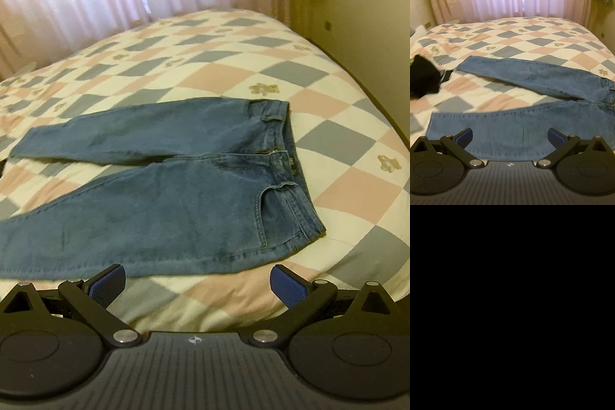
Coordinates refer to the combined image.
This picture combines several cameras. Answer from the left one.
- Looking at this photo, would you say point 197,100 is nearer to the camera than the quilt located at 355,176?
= Nope.
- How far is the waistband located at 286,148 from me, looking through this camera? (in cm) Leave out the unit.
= 47.4
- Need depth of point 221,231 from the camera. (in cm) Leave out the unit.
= 40.1
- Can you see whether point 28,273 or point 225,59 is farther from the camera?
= point 225,59
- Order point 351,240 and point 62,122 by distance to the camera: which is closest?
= point 351,240
